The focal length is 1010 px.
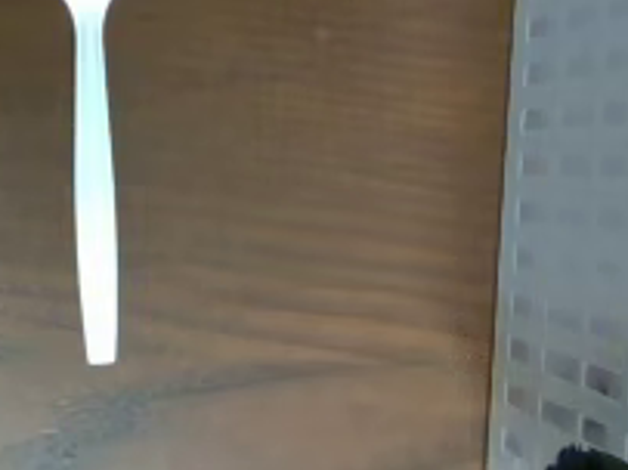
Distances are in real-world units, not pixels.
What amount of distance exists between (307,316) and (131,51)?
96 millimetres

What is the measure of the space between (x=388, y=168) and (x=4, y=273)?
0.397 ft

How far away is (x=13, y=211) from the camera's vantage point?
0.927 ft

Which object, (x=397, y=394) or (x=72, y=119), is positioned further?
(x=397, y=394)

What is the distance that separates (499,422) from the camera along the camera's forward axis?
13.09 inches

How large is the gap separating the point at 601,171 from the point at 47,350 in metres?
0.158

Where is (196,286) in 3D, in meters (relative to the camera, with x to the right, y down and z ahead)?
(-0.036, 0.015, 0.303)

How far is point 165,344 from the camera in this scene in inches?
11.86

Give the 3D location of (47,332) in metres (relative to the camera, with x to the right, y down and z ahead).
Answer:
(-0.077, 0.029, 0.289)

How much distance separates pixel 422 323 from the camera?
32.9 centimetres

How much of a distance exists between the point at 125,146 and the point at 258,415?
3.56 inches

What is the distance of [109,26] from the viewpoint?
28.9cm

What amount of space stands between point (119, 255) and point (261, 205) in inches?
1.80

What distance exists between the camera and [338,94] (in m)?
0.315

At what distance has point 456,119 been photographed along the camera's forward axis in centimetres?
32.8

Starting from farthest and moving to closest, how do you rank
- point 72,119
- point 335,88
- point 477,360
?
point 477,360 → point 335,88 → point 72,119

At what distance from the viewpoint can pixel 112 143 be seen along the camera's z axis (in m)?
0.291

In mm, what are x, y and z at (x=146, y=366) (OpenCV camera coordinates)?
(-50, 39, 300)

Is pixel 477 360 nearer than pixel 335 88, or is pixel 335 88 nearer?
pixel 335 88

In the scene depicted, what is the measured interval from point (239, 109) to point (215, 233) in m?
0.038

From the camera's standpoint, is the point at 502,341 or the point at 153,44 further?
the point at 502,341

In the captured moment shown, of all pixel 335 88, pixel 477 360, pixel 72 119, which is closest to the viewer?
pixel 72 119

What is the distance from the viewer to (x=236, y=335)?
309 mm
